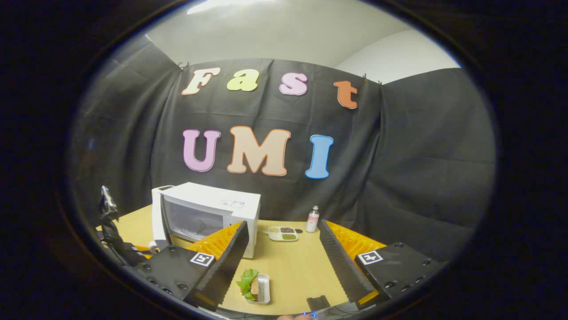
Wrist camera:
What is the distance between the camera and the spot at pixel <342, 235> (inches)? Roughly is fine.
4
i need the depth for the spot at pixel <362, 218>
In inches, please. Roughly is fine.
36
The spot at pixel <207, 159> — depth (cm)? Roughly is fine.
82
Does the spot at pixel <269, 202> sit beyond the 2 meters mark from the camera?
no
